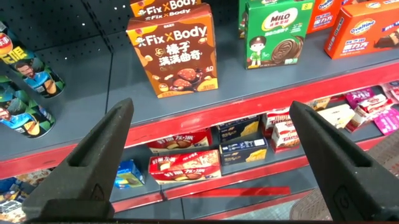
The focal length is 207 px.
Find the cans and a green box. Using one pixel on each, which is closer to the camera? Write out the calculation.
Cans: pixel (34, 68), depth ≈ 45.5 cm
Green box: pixel (273, 31), depth ≈ 39.0 cm
Compare the depths: 39.0 < 45.5
Closer to the camera: green box
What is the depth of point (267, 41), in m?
0.408
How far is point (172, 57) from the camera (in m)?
0.365
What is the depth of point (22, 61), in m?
0.432
